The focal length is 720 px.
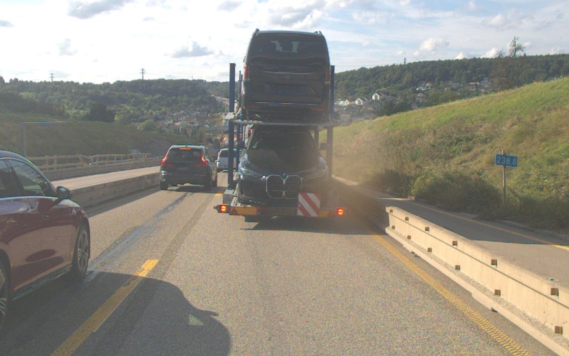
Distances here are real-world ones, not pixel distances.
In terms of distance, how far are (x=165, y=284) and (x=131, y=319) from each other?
1.67 m

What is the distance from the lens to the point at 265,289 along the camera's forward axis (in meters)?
8.00

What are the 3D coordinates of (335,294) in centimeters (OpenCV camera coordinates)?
(54, 118, 776)

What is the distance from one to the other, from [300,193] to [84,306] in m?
6.87

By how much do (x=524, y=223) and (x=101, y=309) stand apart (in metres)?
10.6

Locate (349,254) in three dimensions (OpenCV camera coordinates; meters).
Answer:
(0.93, 1.05, 10.50)

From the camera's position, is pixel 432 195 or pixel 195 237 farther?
pixel 432 195

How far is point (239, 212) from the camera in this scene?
13979 mm

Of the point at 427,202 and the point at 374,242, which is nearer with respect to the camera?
the point at 374,242

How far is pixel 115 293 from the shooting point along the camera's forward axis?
24.9 feet

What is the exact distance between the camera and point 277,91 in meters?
14.4

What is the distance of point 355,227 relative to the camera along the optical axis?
14.5m

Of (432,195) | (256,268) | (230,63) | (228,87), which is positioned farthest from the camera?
(432,195)

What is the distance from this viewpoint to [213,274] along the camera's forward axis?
8.99 meters

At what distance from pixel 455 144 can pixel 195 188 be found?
17872 millimetres

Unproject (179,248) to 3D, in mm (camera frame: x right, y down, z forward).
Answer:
(-1629, 1043, 11260)

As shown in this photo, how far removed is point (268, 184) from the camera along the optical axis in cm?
1387

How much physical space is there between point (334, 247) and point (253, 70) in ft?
14.4

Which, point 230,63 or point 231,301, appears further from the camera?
point 230,63

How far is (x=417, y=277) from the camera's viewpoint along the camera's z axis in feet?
29.0

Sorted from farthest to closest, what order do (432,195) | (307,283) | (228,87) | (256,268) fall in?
(432,195)
(228,87)
(256,268)
(307,283)

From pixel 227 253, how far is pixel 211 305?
3583 millimetres

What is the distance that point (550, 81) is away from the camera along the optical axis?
49.1m
